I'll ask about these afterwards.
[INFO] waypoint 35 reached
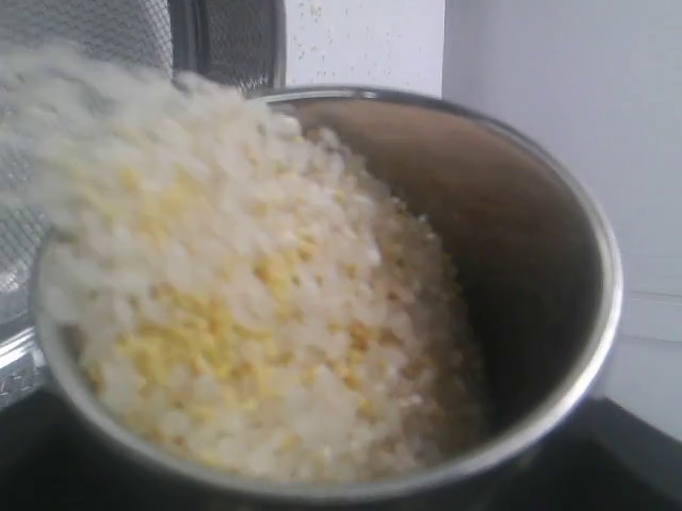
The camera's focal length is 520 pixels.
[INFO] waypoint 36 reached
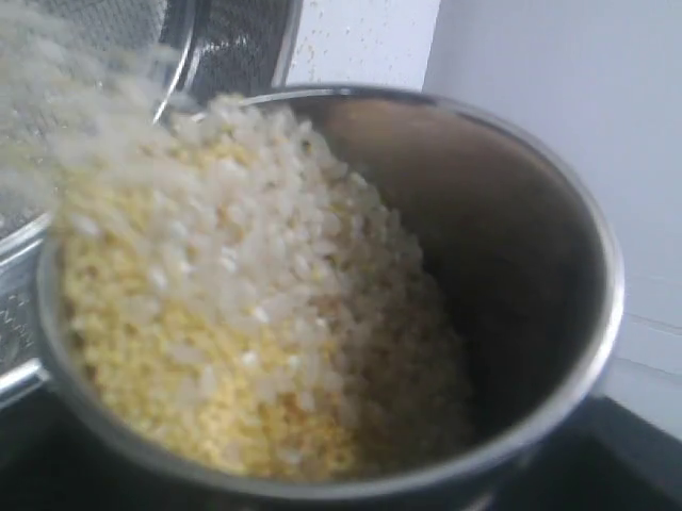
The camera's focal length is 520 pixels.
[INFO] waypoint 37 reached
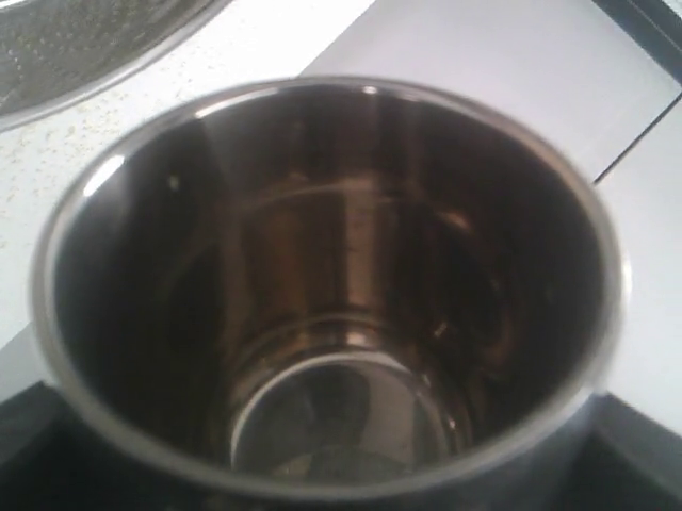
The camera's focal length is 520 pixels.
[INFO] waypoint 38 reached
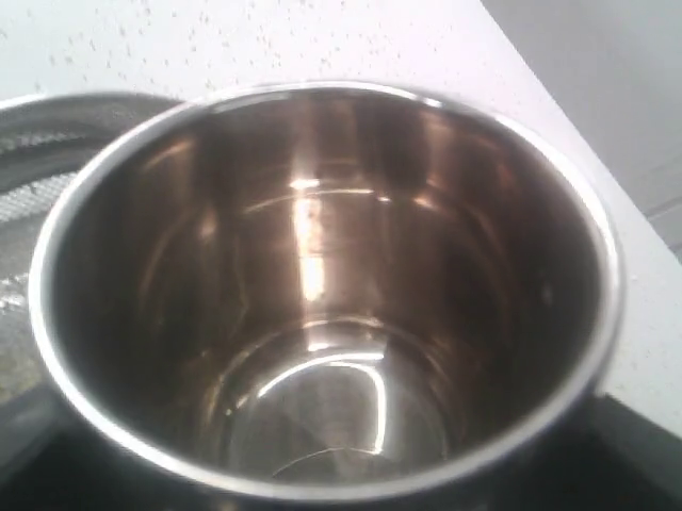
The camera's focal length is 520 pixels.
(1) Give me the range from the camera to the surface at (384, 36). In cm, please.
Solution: About 42.2cm.
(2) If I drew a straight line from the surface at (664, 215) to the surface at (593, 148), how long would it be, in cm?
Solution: About 8.0cm.
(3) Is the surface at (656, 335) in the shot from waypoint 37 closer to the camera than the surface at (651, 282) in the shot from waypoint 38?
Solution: No.
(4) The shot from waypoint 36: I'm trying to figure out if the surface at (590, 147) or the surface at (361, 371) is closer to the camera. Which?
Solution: The surface at (361, 371).
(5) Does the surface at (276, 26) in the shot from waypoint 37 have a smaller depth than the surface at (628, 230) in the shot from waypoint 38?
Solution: Yes.
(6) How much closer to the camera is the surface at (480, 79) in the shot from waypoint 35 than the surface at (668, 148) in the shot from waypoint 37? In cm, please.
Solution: 14.5cm.
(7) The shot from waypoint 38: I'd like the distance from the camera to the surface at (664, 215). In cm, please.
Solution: About 44.6cm.
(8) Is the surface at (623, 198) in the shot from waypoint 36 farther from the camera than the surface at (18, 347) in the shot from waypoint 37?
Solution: Yes.
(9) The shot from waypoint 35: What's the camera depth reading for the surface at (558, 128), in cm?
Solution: About 75.1cm.
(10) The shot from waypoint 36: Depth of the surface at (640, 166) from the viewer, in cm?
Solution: About 70.4cm.
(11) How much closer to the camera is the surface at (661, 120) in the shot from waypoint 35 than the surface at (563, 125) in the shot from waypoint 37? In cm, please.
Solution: 24.2cm.
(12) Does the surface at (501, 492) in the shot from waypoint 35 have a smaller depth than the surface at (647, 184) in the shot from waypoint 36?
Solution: Yes.
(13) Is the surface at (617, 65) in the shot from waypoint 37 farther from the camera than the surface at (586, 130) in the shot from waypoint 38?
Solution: Yes.
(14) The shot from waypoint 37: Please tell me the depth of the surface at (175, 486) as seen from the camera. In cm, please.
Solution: About 6.1cm.
